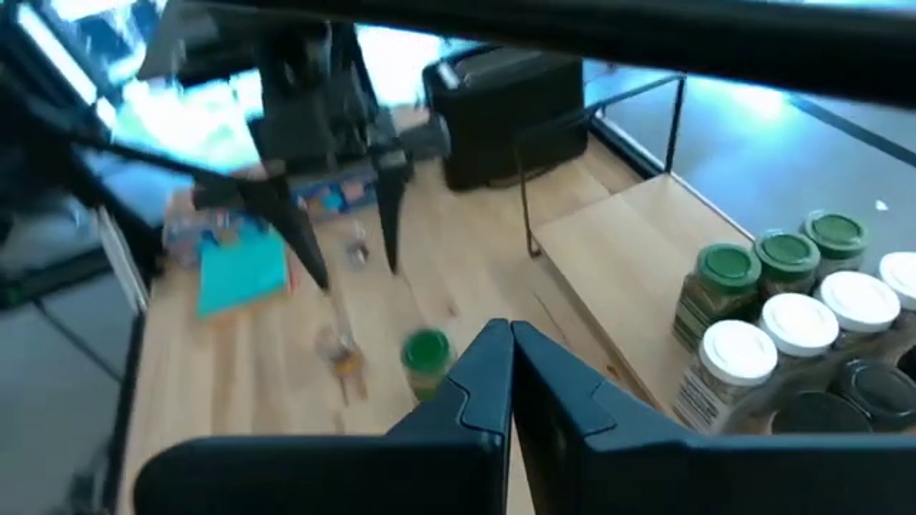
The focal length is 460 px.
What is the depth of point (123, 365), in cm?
59.8
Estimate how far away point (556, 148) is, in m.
0.699
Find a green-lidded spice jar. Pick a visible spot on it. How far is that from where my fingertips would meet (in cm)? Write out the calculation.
Where the fingertips would meet: at (511, 338), depth ≈ 10.9 cm
Green-lidded spice jar: at (837, 233), depth ≈ 35.8 cm
Ahead = object depth - fingertip depth = 35.8 - 10.9 = 24.9 cm
Right of the fingertips ≈ 27.9 cm
Down from the fingertips ≈ -3.9 cm
Distance = √(ahead² + right² + down²) = √(24.9² + 27.9² + (-3.9)²) = 37.6 cm
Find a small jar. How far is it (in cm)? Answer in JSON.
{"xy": [860, 299], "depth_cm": 31.7}
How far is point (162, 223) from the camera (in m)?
0.737
